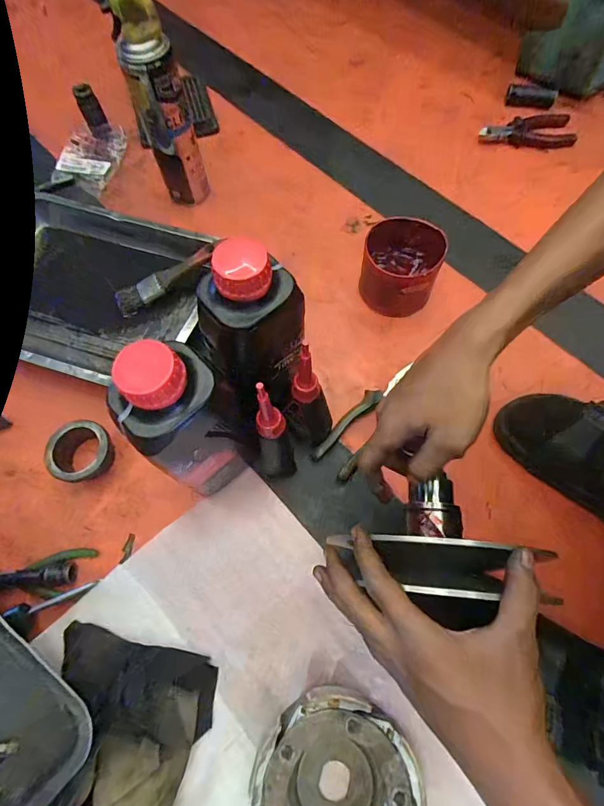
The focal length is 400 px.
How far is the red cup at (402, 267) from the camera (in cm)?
53.3
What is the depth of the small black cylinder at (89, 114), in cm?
67.2
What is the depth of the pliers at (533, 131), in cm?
66.8
